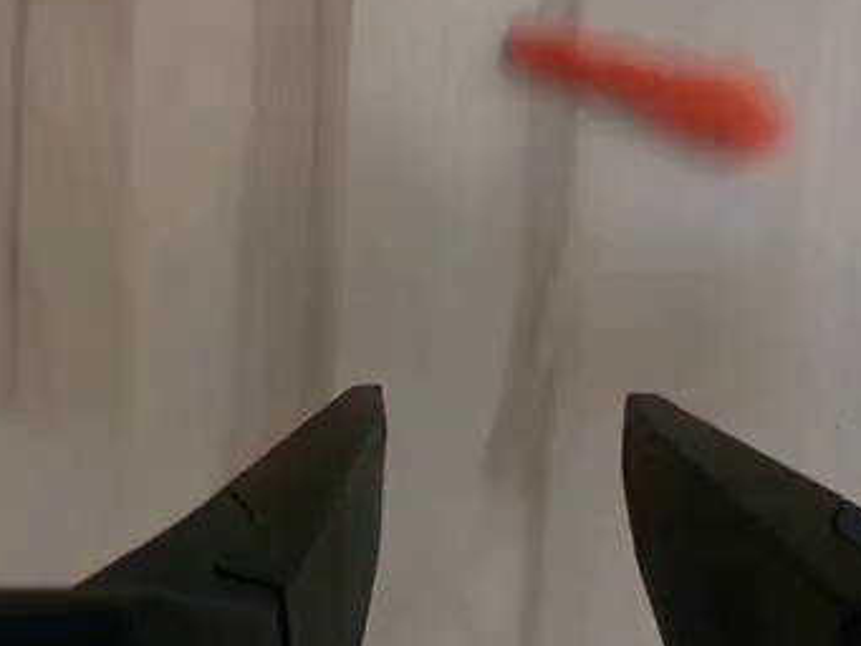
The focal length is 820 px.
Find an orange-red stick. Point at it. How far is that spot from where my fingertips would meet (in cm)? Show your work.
Where the fingertips would meet: at (516, 420), depth ≈ 10.9 cm
Orange-red stick: at (710, 99), depth ≈ 16.3 cm
Forward = object depth − fingertip depth = 16.3 − 10.9 = 5.4 cm
Right of the fingertips ≈ 4.4 cm
Down from the fingertips ≈ -5.5 cm
Distance = √(forward² + right² + down²) = √(5.4² + 4.4² + (-5.5)²) = 8.9 cm
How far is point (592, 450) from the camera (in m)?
0.172
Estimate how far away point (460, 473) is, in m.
0.175
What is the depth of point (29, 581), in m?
0.184
